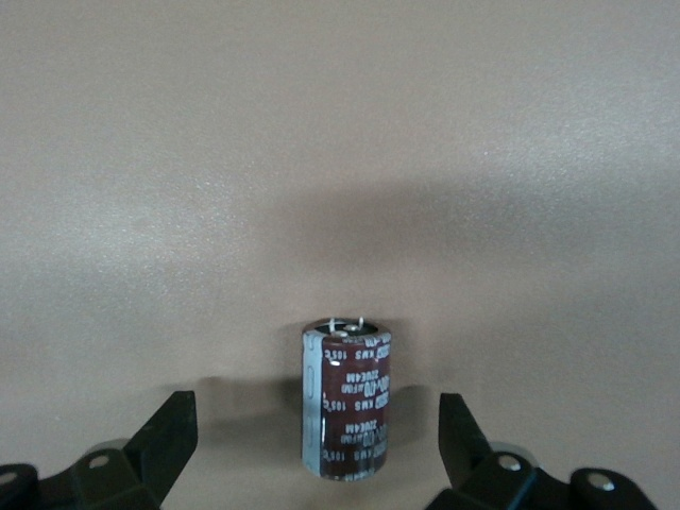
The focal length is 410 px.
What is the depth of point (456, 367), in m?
0.158
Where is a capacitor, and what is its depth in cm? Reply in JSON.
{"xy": [349, 400], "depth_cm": 12.9}
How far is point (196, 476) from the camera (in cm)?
16.1
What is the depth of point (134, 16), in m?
0.146
